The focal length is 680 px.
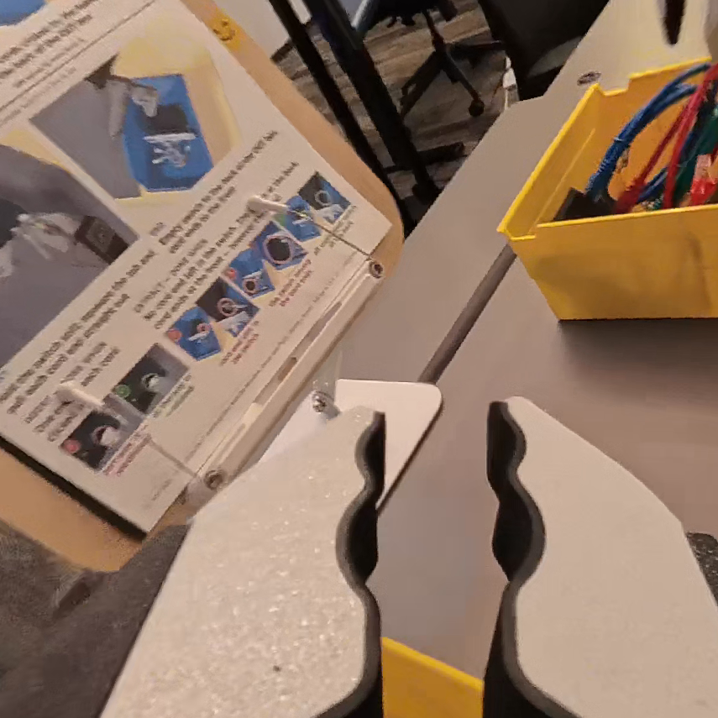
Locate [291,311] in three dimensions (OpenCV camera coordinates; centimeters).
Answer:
(-4.1, -2.5, 46.8)

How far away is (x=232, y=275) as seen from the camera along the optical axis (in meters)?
0.460

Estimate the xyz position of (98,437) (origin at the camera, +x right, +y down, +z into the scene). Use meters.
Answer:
(-0.141, 0.049, 0.395)

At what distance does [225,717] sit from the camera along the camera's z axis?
66mm

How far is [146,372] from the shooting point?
0.417m

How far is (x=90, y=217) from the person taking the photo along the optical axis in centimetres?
42.8

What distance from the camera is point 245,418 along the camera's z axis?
426 millimetres

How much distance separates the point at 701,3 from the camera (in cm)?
95.9

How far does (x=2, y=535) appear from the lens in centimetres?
247.5

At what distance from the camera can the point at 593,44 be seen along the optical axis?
1.073 metres

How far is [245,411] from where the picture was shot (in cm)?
43.4
